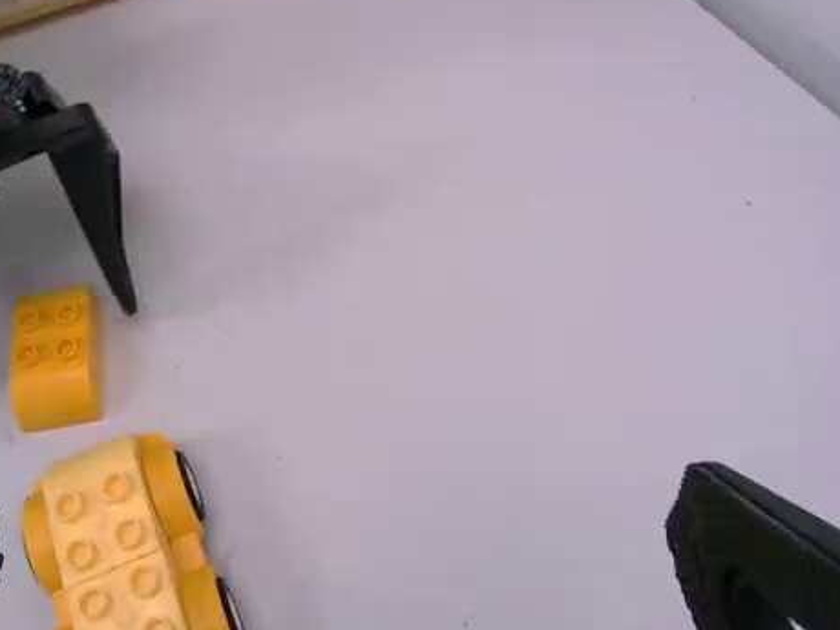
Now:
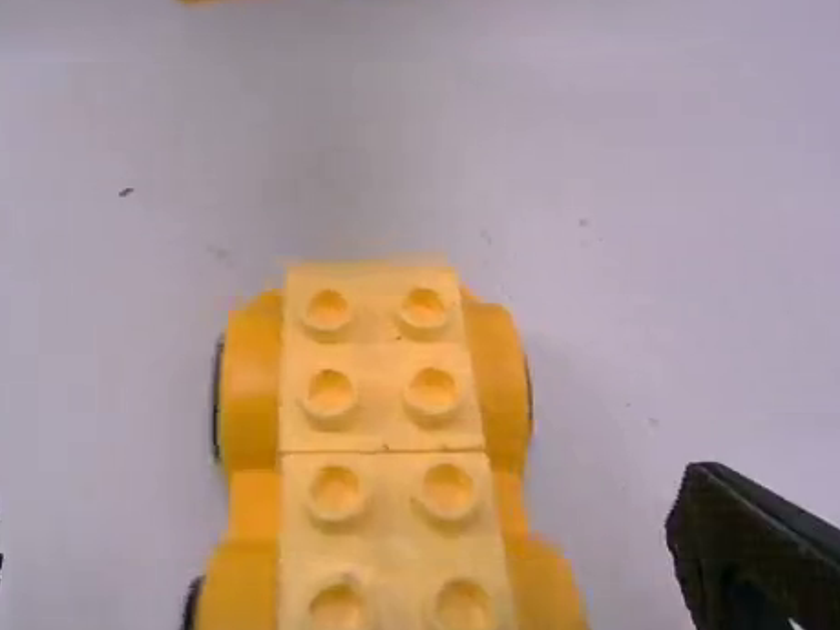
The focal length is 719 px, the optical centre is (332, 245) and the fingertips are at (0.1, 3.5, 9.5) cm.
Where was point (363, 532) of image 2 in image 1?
[109, 615]
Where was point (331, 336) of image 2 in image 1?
[72, 519]
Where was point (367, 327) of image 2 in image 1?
[90, 506]
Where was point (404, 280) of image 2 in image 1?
[101, 471]
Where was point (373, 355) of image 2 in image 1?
[95, 523]
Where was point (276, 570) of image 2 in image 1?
out of view
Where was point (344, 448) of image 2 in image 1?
[92, 576]
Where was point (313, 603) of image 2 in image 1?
out of view
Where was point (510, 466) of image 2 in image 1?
[188, 531]
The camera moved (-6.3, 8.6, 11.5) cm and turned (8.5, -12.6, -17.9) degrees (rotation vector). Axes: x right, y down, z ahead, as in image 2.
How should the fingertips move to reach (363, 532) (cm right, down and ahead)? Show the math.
Same point in image 1: (109, 615)
Lens distortion: small
Without the rotation = (109, 615) rotated by (-8.5, 12.6, 17.9) degrees = (141, 665)
Disparity in x = 141 - 363 = -222 px
Pixels from centre = 141 - 332 = -191 px
Depth = (focal length · move right - pixels from centre · move ahead) / disparity = (719 · (-6.3) - (-191) · 11.5) / (-222) = (-4529.7 - (-2196.5)) / (-222) = -2333.2 / (-222) = 10.5 cm
Right of the camera = (x - centre x) · depth / focal length = (363 - 332) · 10.5 / 719 = 0.5 cm
Down from the camera = (y - centre y) · depth / focal length = (532 - 245) · 10.5 / 719 = 4.2 cm
Offset = (right, down, depth) - fingertips = (0.5, 4.2, 10.5) - (0.1, 3.5, 9.5) = (0.4, 0.7, 1.0) cm
If I closed now, would that point be between the fingertips? maybe
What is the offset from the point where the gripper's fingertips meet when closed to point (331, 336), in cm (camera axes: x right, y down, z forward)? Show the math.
Same point in image 1: (72, 519)
Lens distortion: small
Without the rotation = (72, 519) rotated by (-8.5, 12.6, 17.9) degrees = (142, 553)
Disparity in y = 553 - 336 = 217 px
Pixels from centre = 553 - 245 = 308 px
Depth = (focal length · move down - pixels from centre · move ahead) / disparity = (719 · 8.6 - 308 · 11.5) / 217 = (6183.4 - 3542) / 217 = 2641.4 / 217 = 12.2 cm
Right of the camera = (x - centre x) · depth / focal length = (331 - 332) · 12.2 / 719 = 0.0 cm
Down from the camera = (y - centre y) · depth / focal length = (336 - 245) · 12.2 / 719 = 1.5 cm
Offset = (right, down, depth) - fingertips = (0.0, 1.5, 12.2) - (0.1, 3.5, 9.5) = (-0.1, -2.0, 2.7) cm
If I closed now, would that point be between the fingertips? no
